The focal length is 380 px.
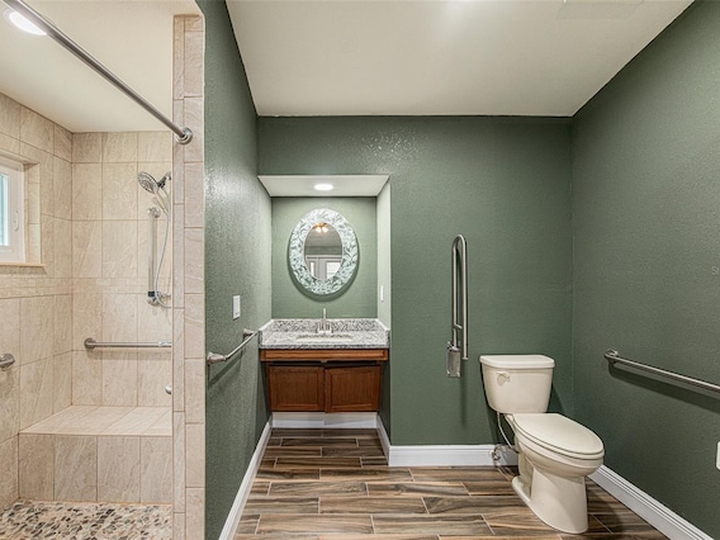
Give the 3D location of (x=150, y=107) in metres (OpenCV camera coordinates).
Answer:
(-0.65, -0.50, 1.15)

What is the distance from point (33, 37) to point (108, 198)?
1.15m

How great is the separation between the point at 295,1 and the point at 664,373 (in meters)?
2.44

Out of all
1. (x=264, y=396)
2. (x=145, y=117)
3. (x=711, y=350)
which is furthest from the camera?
(x=264, y=396)

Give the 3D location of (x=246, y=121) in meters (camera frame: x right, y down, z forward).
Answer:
(-0.68, -0.89, 2.22)

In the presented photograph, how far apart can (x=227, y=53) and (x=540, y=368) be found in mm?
2505

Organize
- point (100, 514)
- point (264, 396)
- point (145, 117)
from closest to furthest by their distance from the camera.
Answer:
point (100, 514)
point (145, 117)
point (264, 396)

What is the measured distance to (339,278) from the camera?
3.35m

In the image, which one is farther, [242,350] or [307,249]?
[307,249]

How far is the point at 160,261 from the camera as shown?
2.49 metres

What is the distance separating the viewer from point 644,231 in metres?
2.07

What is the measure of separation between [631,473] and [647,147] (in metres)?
1.80

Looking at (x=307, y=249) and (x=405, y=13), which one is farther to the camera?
(x=307, y=249)

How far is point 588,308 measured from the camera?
2.53 m

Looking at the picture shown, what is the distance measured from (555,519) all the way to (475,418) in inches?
29.1

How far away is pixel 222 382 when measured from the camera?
166cm

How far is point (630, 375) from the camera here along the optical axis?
7.08 ft

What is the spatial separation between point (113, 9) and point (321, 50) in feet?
3.06

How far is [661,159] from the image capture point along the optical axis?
1.95 meters

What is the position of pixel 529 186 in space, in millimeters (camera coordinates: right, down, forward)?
(1202, -590, 2704)

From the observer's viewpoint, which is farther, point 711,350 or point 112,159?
point 112,159

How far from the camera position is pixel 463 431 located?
2631 mm

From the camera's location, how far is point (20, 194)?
2.25 meters
